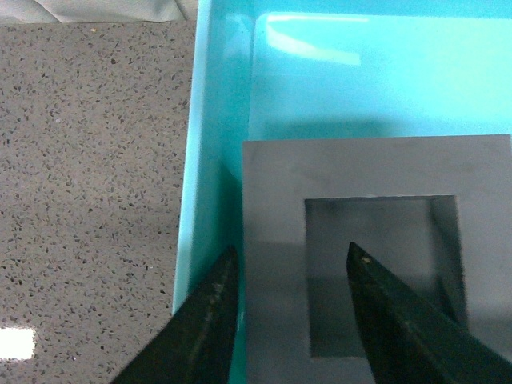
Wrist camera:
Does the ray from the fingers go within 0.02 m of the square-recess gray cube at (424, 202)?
no
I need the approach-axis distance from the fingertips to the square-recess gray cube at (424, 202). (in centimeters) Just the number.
1.4
